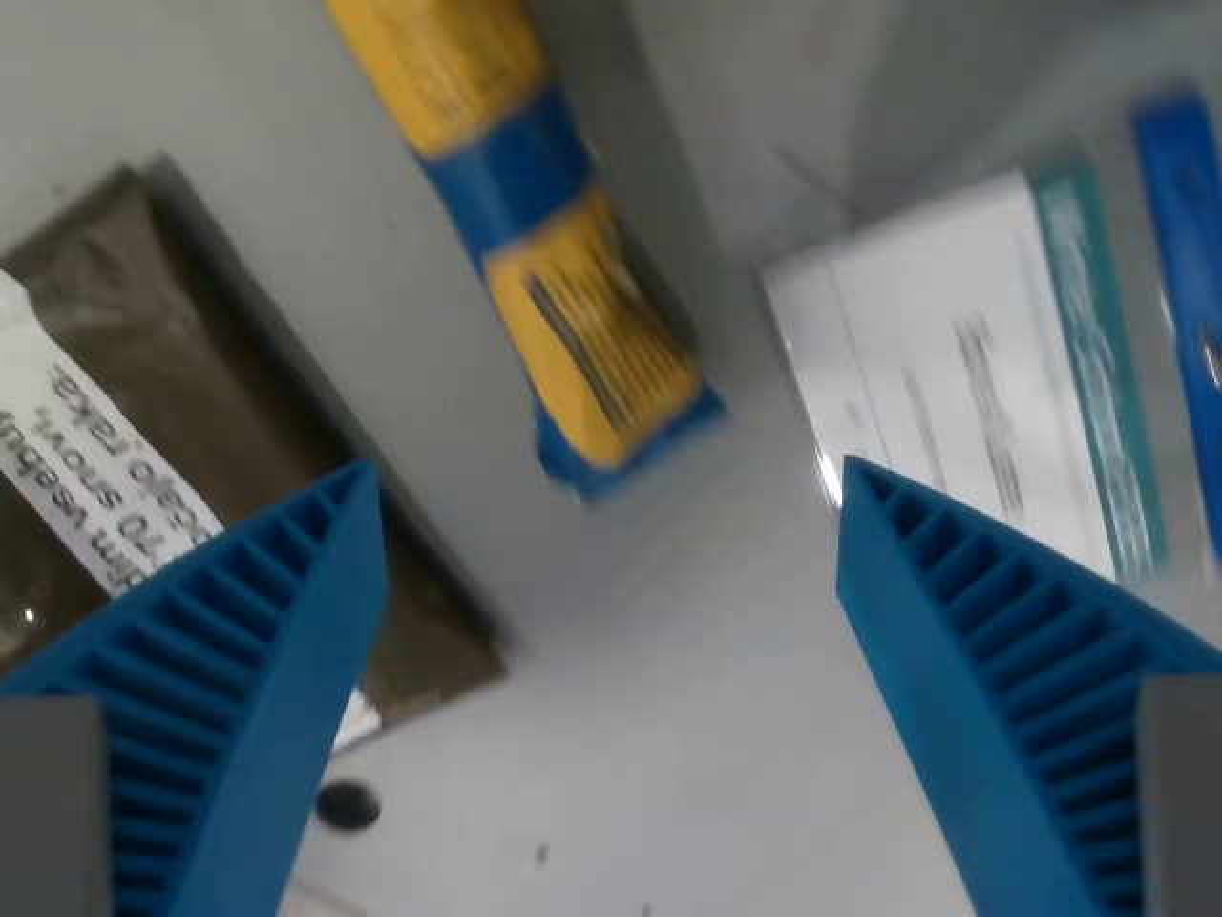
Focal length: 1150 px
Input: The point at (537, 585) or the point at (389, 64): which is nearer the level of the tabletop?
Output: The point at (537, 585)
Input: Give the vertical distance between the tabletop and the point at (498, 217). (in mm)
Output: ~32 millimetres
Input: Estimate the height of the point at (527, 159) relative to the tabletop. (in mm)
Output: ~31 millimetres
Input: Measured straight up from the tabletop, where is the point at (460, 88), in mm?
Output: ~34 millimetres
